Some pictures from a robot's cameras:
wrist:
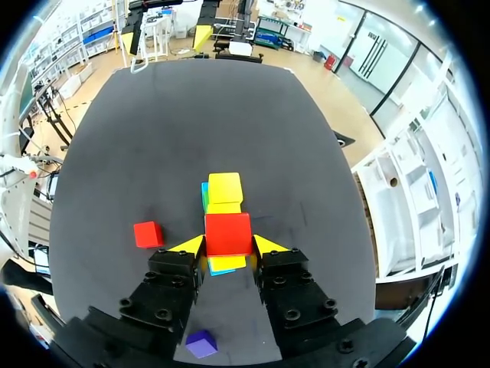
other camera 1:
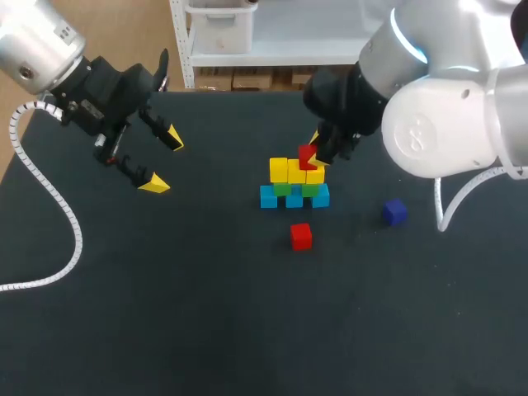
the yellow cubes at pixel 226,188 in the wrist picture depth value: 6 in
